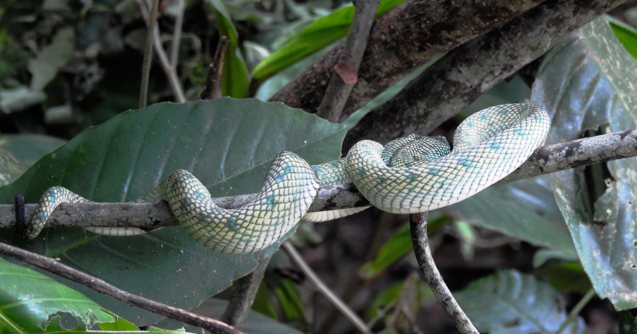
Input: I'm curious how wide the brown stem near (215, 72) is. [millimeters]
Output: 13 mm.
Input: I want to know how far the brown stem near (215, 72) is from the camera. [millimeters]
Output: 574 mm.
